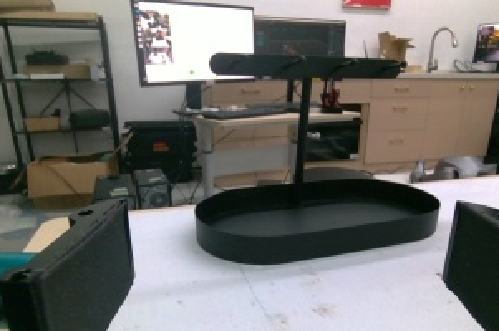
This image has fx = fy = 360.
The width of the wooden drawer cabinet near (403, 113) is 25.2 cm.
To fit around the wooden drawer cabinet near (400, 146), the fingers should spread 24.9 cm.
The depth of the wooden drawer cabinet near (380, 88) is 297.2 cm.
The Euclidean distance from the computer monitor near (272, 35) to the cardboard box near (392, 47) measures 176.3 cm.
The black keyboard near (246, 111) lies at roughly 177.0 cm from the camera.
